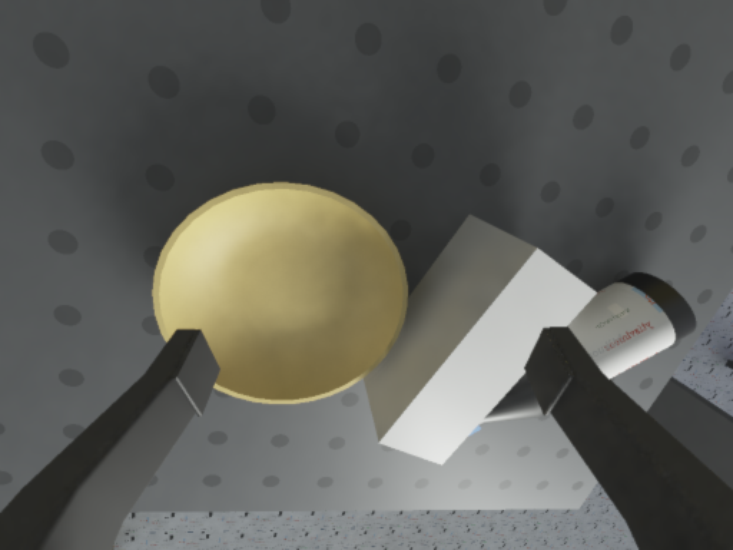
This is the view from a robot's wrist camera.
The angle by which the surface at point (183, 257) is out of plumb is 38 degrees.
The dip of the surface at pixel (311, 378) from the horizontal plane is 50 degrees.
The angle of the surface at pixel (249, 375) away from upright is 41 degrees.
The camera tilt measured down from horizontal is 65 degrees.
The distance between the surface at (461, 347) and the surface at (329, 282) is 8.8 cm.
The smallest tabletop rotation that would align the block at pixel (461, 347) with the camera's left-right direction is 56 degrees.
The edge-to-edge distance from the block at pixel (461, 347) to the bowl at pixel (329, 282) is 0.4 cm.
